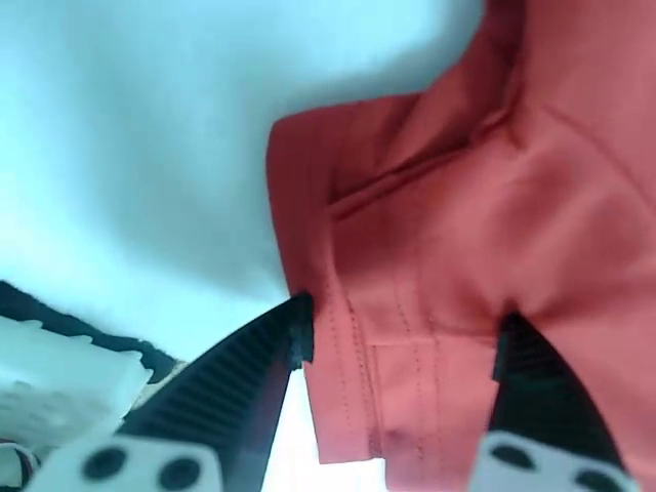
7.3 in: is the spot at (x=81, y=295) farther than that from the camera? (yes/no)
No.
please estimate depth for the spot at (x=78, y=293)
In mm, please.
That's 132 mm.
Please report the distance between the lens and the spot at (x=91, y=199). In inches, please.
The spot at (x=91, y=199) sits about 4.4 in away.
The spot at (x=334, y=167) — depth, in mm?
108 mm, roughly.
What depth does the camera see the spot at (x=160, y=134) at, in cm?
The depth is 9.9 cm.
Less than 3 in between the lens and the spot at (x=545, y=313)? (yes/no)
No.
